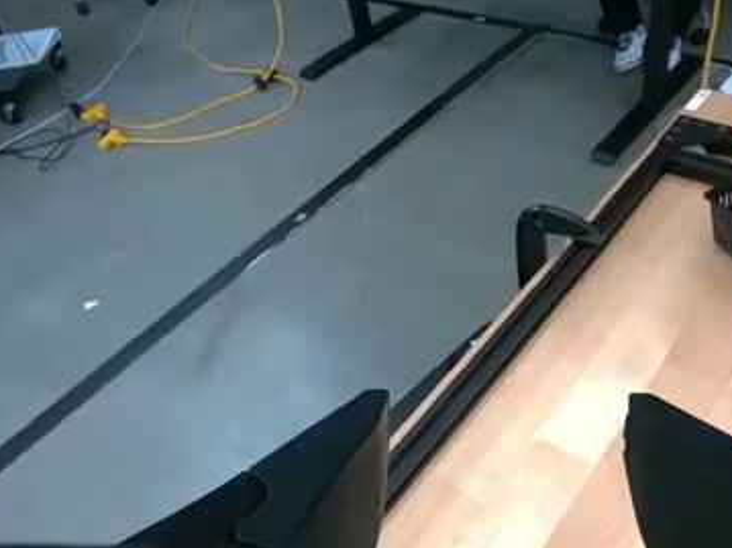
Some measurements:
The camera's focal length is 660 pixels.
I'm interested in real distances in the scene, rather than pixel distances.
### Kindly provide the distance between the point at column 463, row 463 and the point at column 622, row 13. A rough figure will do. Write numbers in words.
two hundred sixty centimetres

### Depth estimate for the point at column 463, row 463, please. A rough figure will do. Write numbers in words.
forty-six centimetres

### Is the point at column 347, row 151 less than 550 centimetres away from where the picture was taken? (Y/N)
Y

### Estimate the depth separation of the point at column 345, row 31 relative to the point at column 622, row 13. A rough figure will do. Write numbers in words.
sixty-three centimetres

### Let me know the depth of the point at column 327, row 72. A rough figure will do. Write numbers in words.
two hundred ninety-five centimetres

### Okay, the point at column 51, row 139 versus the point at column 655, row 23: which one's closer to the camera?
the point at column 655, row 23

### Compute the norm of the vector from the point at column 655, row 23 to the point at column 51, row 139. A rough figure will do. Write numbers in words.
two hundred thirty-eight centimetres

